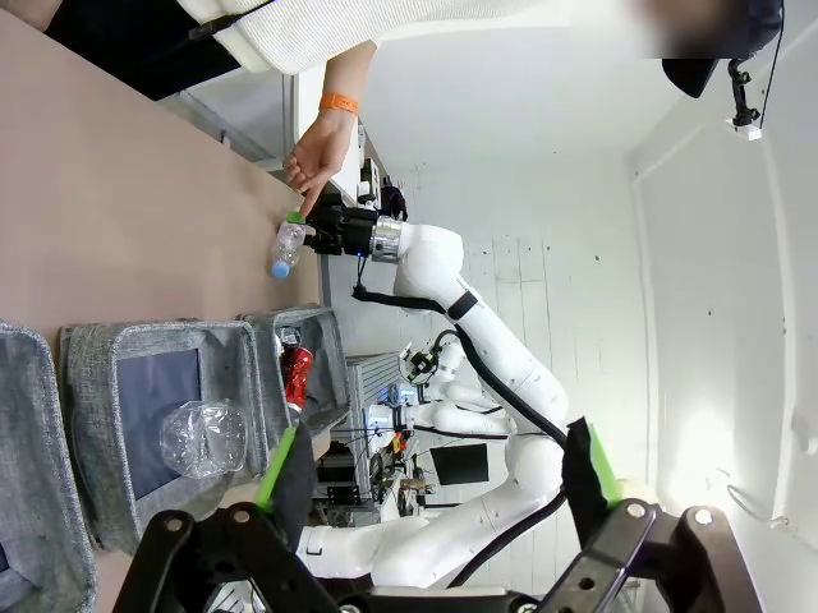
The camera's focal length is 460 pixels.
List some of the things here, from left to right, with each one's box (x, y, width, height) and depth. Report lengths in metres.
1. gray fabric storage bin: [60, 321, 207, 232], 0.323 m
2. clear plastic container: [160, 401, 88, 78], 0.492 m
3. gray fabric storage bin: [240, 306, 110, 140], 0.950 m
4. red can: [284, 347, 29, 63], 0.832 m
5. black monitor: [429, 443, 59, 42], 2.910 m

